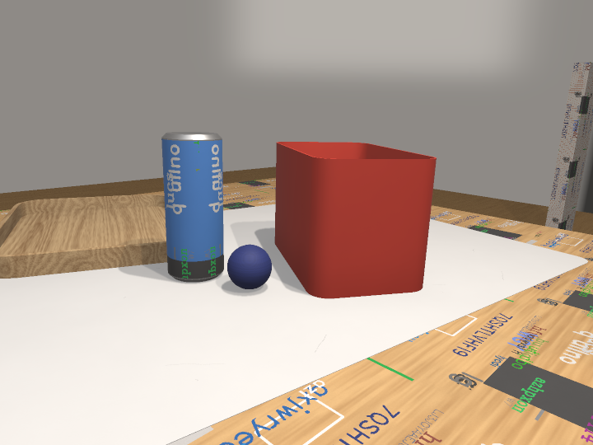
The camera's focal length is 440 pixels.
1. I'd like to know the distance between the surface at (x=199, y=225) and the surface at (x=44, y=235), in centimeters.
around 25.5 cm
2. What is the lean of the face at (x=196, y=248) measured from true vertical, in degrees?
around 0°
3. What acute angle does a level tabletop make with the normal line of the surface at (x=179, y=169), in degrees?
around 0°
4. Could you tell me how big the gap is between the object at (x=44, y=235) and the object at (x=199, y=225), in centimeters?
around 1.8 cm
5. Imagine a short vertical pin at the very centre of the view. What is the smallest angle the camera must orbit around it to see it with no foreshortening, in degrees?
around 14°
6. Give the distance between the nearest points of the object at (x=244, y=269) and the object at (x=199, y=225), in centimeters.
around 1.7 cm
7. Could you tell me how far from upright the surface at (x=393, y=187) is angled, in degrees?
around 0°
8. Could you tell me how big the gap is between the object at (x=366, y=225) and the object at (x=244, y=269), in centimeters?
around 2.9 cm
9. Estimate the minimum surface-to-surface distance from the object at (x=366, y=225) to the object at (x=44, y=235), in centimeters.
around 9.2 cm
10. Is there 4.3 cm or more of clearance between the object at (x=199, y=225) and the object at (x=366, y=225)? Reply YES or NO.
YES
